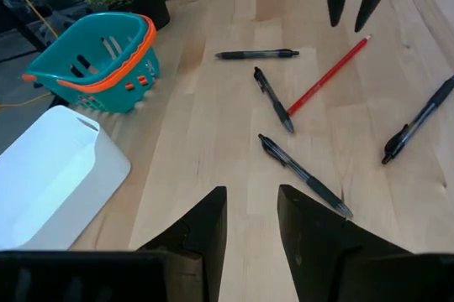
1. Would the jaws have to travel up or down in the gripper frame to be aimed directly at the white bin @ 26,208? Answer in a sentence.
For pointing at the white bin @ 26,208, the required vertical shift in the end effector's frame is down.
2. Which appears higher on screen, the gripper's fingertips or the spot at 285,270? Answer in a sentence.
The gripper's fingertips are higher in the frame.
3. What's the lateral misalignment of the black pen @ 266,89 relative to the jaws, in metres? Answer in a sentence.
The horizontal offset in the image from the tool tip to the black pen @ 266,89 is 0.052 metres right.
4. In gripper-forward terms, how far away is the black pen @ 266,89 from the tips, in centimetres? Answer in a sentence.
Counting only the direction the gripper points, the black pen @ 266,89 is ahead of the jaw tips by 29.3 centimetres.
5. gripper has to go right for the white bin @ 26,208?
no
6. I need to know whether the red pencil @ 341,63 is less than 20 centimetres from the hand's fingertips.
no
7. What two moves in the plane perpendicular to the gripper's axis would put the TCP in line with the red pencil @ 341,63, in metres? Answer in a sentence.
In the end effector's frame, pointing the fingers straight at the red pencil @ 341,63 calls for a shift of 0.151 metres right and 0.046 metres up.
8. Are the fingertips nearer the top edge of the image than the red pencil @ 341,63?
No.
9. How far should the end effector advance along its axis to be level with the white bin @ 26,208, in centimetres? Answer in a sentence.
Ignoring sideways offset, the white bin @ 26,208 is ahead of the fingertips along the gripper's axis by 25.7 centimetres.
